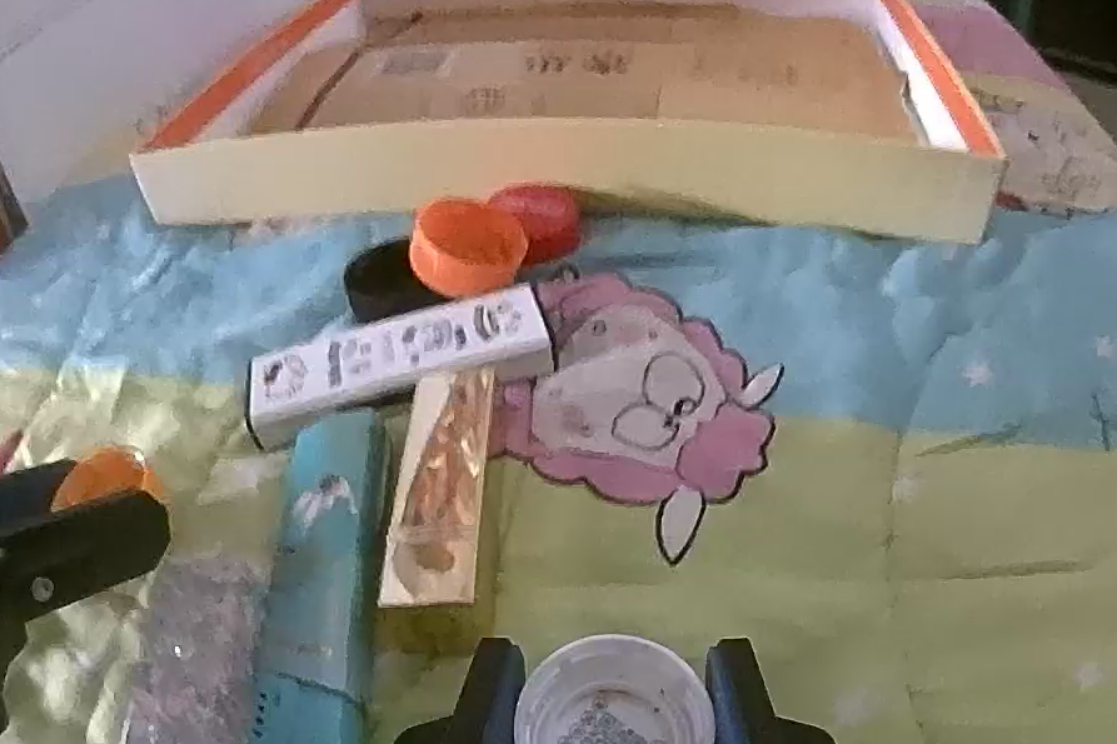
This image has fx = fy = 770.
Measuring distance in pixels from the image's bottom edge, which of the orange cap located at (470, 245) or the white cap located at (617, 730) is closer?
The white cap
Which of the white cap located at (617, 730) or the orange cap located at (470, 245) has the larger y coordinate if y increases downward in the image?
The white cap
